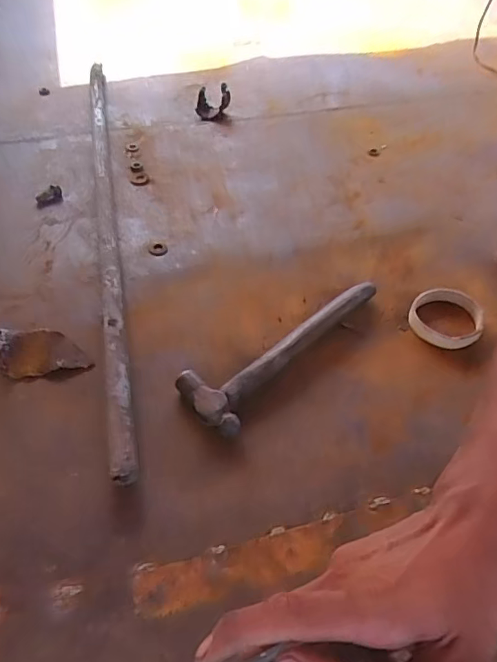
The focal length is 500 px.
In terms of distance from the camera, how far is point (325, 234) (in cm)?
74.2

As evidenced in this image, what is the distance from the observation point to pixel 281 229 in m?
0.740

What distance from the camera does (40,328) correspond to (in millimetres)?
595

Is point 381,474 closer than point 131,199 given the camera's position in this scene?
Yes

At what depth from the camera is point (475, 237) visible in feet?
2.434

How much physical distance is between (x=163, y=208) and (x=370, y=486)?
0.517 m

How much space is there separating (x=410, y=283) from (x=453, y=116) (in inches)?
20.71

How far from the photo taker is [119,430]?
1.574 ft

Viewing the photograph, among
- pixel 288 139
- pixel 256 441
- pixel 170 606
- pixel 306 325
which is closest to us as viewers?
pixel 170 606

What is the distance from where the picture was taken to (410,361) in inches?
23.55

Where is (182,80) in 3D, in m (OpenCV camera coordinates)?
(-0.143, -0.542, 1.085)

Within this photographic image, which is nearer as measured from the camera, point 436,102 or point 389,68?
point 436,102

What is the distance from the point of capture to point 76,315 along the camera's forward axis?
2.020ft

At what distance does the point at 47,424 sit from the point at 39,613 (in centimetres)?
17.4

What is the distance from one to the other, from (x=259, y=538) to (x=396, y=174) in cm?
65.5

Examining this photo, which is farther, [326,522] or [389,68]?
[389,68]

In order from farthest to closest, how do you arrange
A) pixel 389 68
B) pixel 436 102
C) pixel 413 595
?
pixel 389 68
pixel 436 102
pixel 413 595

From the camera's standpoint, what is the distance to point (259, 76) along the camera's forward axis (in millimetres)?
1088

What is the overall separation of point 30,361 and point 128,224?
10.64 inches

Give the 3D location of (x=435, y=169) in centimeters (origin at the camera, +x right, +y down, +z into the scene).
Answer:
(32.1, -27.8, 86.1)

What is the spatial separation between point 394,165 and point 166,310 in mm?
510

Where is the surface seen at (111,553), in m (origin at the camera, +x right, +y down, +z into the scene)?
(-0.118, 0.192, 0.431)

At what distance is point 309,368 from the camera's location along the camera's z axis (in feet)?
1.853
